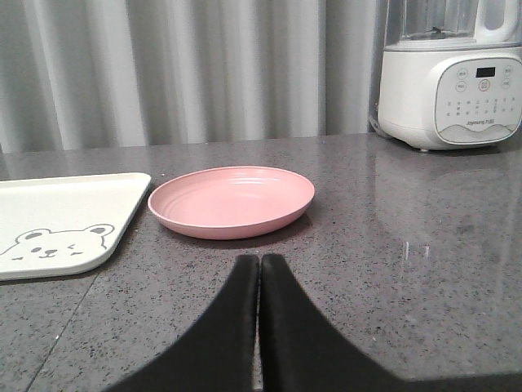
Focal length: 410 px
the tray @ 64,224 lateral position vs fingertips	left 22 cm
hand lateral shift for the round pink plate	left 3 cm
the tray @ 64,224 along-axis offset from the gripper tips	32 cm
